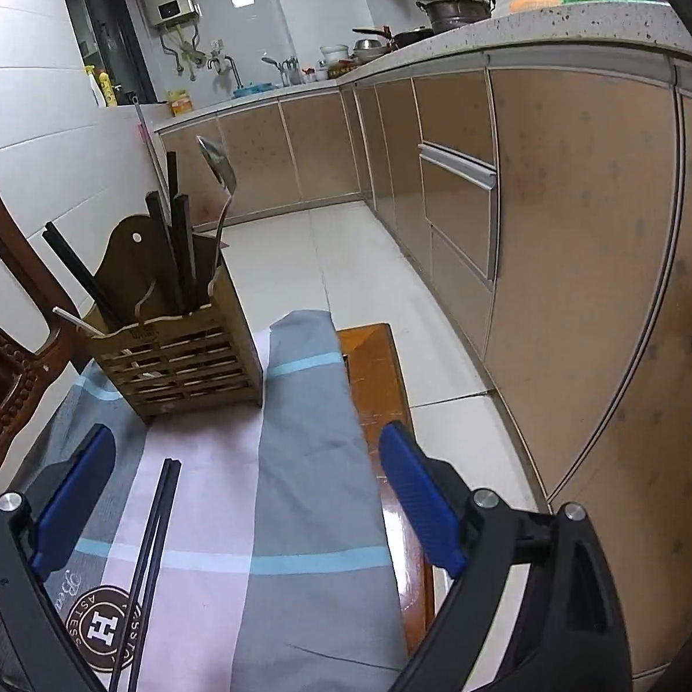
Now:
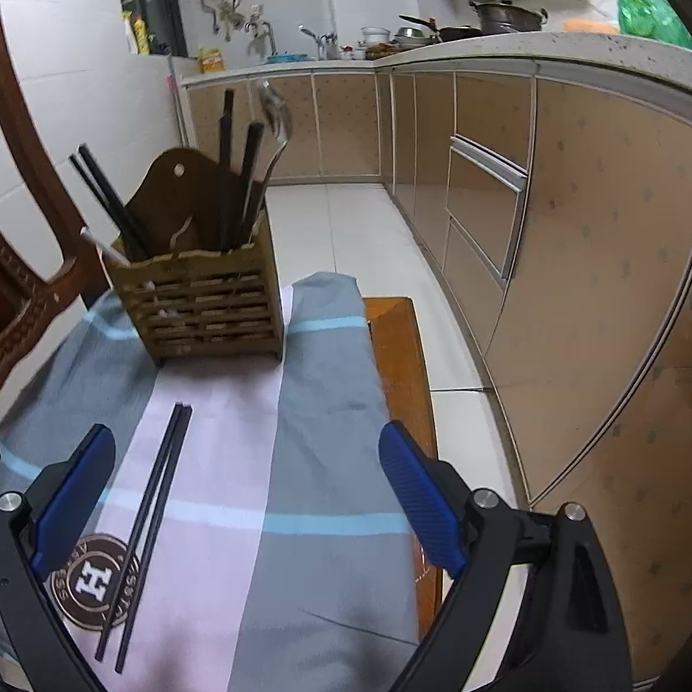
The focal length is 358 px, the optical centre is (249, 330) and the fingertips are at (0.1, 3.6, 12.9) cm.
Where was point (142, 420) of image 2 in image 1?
[135, 478]
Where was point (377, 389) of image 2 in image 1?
[355, 424]
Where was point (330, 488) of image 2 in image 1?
[312, 528]
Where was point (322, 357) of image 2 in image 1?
[300, 399]
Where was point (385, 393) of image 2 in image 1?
[363, 427]
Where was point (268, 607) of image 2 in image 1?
[259, 644]
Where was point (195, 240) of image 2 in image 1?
[161, 303]
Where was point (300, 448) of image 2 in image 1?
[281, 492]
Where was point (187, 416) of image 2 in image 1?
[176, 470]
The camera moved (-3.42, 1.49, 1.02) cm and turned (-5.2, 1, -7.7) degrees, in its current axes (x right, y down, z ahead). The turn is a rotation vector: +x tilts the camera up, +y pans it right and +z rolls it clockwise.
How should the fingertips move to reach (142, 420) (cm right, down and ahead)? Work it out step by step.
In image 1: (135, 478)
Lens distortion: too large to triangulate
Depth by eye ≈ 32.2 cm
Right of the camera ≈ -10.3 cm
Down from the camera ≈ 8.6 cm
From the fingertips = (right, down, depth) − fingertips = (-10.3, 8.6, 32.2) − (0.1, 3.6, 12.9) = (-10.4, 5.0, 19.3) cm
Between the fingers? no
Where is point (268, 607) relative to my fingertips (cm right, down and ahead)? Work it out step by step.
In image 1: (259, 644)
Lens distortion: too large to triangulate
Depth by eye ≈ 16.7 cm
Right of the camera ≈ 1.1 cm
Down from the camera ≈ 16.8 cm
From the fingertips = (right, down, depth) − fingertips = (1.1, 16.8, 16.7) − (0.1, 3.6, 12.9) = (1.0, 13.2, 3.8) cm
Between the fingers? no
